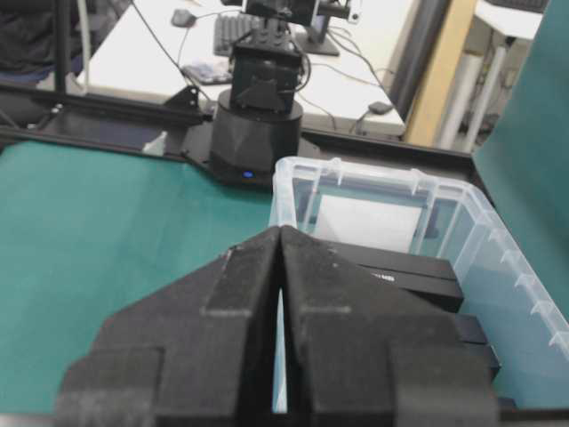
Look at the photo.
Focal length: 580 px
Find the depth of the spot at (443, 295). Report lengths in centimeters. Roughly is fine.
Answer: 43
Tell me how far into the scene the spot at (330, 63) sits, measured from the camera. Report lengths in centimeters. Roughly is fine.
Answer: 125
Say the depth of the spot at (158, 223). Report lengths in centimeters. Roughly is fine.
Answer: 54
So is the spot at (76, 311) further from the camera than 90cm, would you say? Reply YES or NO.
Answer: NO
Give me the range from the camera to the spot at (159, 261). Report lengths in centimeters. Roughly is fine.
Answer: 49
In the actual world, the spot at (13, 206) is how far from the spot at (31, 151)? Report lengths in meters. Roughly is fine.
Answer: 0.11
